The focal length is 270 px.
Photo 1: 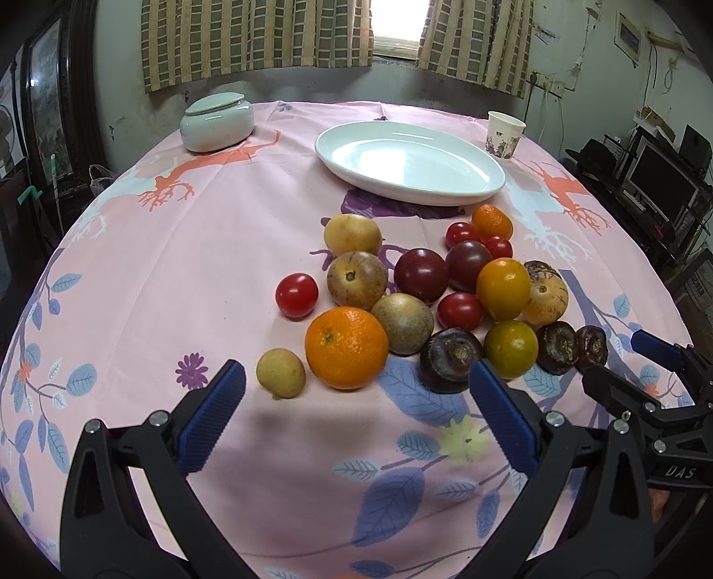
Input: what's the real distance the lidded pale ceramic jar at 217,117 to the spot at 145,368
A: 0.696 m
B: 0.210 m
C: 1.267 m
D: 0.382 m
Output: D
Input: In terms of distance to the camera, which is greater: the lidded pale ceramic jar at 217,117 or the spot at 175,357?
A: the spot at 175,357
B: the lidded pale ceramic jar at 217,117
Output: B
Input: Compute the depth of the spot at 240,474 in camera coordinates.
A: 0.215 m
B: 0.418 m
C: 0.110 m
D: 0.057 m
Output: C
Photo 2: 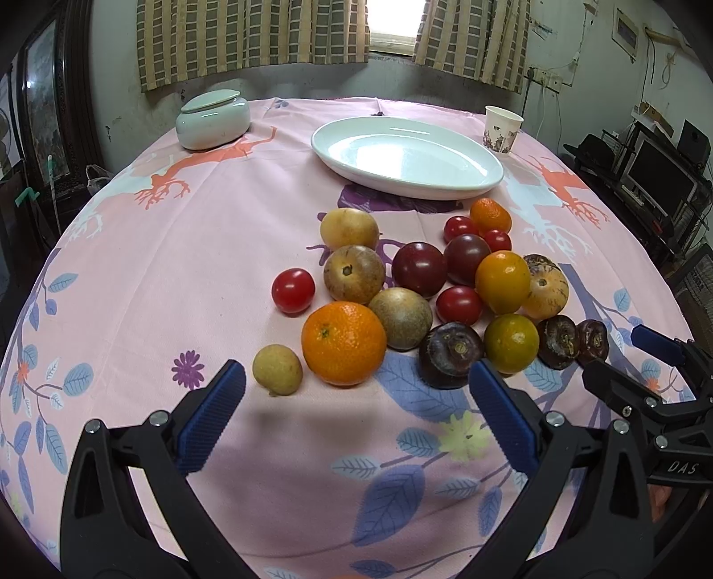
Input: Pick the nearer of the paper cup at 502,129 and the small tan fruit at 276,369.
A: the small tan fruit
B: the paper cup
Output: A
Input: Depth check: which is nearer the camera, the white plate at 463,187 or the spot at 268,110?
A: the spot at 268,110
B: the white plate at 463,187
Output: B
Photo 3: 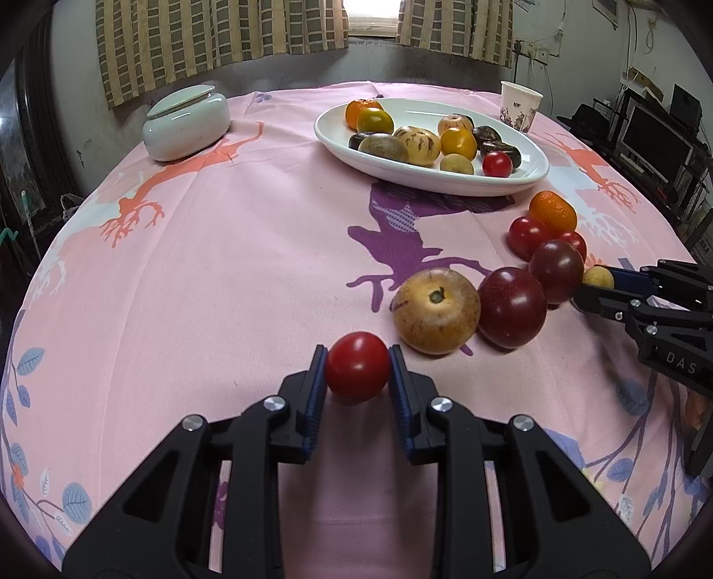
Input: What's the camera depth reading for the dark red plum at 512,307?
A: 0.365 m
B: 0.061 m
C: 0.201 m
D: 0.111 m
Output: D
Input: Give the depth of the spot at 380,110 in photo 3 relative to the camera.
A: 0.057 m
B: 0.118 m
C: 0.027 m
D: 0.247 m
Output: D
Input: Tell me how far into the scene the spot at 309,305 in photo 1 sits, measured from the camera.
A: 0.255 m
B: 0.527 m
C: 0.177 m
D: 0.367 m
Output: C
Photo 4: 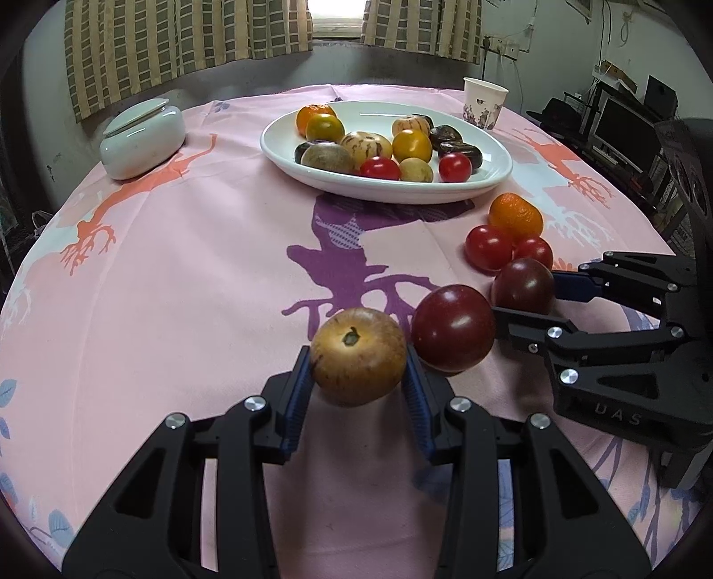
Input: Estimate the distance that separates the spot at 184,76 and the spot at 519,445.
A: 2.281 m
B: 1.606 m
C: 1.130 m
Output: C
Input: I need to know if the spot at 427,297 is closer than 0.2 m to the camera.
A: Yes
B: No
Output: A
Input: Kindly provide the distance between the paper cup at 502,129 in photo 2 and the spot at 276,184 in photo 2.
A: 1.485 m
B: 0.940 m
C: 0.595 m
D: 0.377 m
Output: D
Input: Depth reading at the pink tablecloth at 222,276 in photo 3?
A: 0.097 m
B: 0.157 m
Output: B
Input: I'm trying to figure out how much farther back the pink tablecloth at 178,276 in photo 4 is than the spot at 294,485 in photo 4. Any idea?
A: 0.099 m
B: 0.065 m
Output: B
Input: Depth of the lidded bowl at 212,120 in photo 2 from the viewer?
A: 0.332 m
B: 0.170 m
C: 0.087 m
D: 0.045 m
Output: A
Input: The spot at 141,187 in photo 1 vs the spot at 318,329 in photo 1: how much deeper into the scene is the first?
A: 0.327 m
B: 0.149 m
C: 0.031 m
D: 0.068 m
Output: B
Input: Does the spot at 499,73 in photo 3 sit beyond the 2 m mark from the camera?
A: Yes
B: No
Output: B
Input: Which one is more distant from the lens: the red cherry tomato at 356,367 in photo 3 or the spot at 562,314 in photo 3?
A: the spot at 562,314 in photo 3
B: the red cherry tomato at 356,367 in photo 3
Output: A
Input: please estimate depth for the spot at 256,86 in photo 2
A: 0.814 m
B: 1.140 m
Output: A
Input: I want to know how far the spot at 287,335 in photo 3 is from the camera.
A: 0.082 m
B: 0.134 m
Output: B
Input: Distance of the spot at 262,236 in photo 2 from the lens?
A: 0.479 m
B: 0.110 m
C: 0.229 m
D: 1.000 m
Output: C
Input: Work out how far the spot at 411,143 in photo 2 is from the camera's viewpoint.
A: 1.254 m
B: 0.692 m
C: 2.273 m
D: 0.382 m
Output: D
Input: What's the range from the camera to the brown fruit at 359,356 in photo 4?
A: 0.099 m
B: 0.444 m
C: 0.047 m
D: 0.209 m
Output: A
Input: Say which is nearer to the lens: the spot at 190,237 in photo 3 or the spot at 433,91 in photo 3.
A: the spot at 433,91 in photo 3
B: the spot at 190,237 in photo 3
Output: B
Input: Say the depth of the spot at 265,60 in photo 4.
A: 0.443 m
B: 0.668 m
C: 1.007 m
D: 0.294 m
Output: B
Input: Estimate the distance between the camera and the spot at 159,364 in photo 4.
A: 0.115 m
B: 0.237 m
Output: A
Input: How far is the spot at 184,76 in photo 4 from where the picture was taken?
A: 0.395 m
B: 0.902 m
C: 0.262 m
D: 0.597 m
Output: D
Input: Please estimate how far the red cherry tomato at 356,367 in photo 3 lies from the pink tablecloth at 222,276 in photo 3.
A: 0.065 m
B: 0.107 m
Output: B
